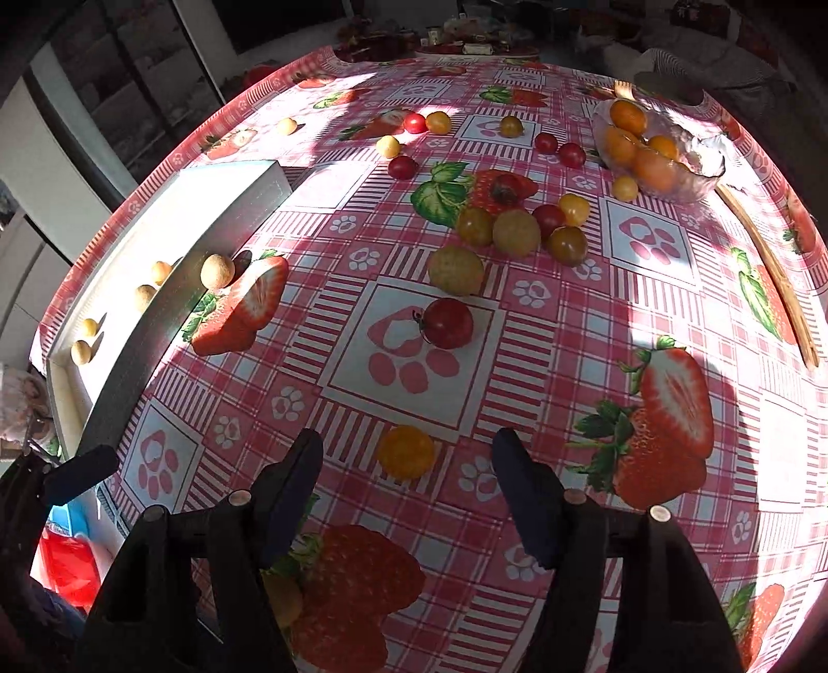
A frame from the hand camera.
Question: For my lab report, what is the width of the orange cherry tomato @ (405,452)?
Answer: The true width of the orange cherry tomato @ (405,452) is 2.3 cm.

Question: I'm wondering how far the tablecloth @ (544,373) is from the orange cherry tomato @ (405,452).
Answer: From the orange cherry tomato @ (405,452) to the tablecloth @ (544,373) it is 7.0 cm.

